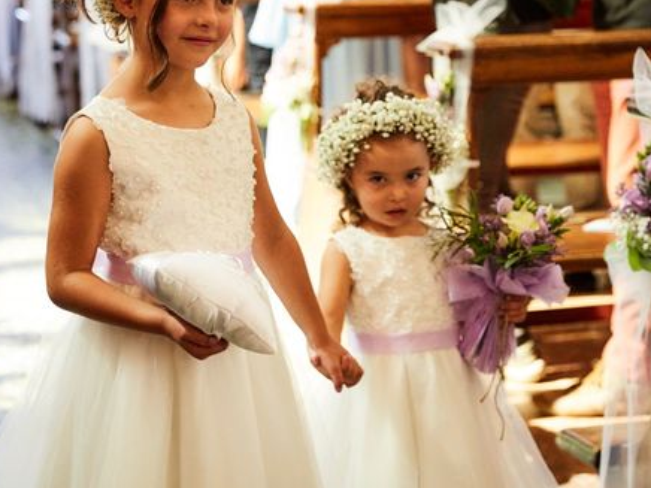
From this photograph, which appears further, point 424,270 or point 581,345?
point 581,345

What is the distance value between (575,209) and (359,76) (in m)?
0.95

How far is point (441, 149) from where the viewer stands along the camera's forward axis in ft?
10.9

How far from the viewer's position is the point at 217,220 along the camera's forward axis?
2.69 meters

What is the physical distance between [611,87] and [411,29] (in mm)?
766

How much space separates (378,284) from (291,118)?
1772mm

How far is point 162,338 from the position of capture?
261cm

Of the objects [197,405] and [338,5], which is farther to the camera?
[338,5]

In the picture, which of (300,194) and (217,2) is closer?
(217,2)

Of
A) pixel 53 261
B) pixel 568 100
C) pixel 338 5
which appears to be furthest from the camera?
pixel 568 100

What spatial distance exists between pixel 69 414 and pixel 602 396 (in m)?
2.19

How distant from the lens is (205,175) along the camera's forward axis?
2.69 metres

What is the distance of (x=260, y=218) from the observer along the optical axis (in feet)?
9.45

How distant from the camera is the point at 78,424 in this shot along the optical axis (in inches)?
104

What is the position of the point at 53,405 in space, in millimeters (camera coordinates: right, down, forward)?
(-481, 285, 2681)

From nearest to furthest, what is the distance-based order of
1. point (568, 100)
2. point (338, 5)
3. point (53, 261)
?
point (53, 261) → point (338, 5) → point (568, 100)

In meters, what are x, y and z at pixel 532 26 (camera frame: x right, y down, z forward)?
(0.64, -0.68, 4.71)

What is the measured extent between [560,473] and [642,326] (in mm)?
805

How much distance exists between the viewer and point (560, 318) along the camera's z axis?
5.11 metres

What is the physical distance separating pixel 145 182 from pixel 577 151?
3.44 m

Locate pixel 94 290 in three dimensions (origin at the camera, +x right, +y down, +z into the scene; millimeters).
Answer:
(-382, 77, 2514)

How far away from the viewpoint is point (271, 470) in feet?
8.90

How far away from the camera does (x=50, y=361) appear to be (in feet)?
8.96
